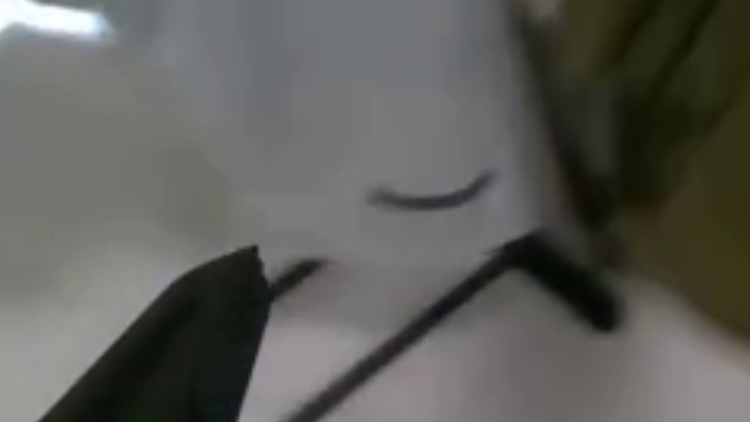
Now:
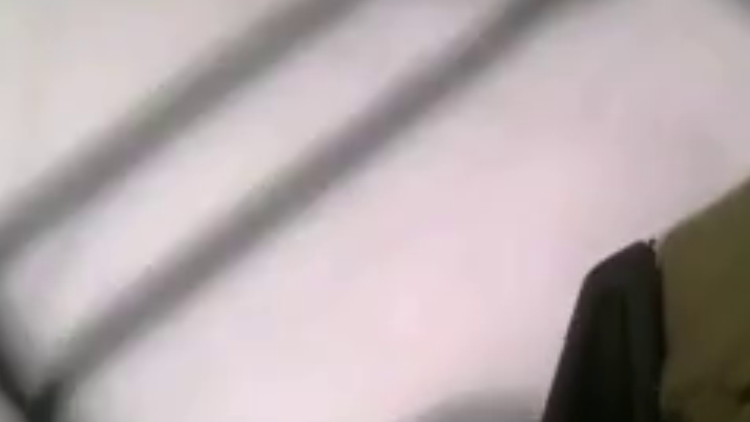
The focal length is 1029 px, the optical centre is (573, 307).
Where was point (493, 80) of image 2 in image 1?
[360, 421]
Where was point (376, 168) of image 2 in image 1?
out of view
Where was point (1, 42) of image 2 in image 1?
out of view
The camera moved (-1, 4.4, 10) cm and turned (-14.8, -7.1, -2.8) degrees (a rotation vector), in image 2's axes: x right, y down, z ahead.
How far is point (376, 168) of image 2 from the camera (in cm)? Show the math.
In image 1: out of view, so can't triangulate
Depth ≈ 87.5 cm
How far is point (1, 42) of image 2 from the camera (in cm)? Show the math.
In image 1: out of view, so can't triangulate
Depth ≈ 95.5 cm
